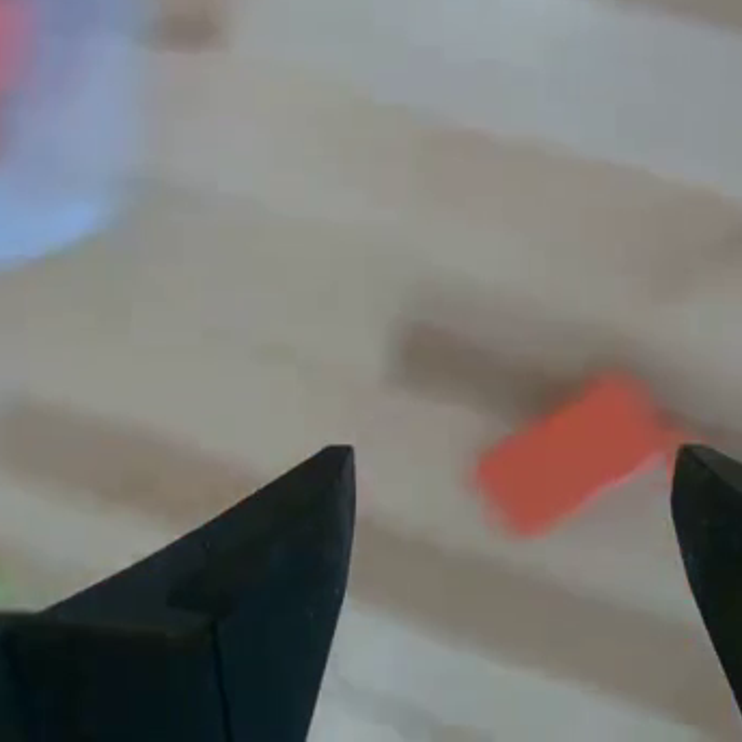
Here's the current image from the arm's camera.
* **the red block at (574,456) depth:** 22.0 cm
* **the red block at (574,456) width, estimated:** 3.0 cm
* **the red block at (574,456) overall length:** 6.3 cm
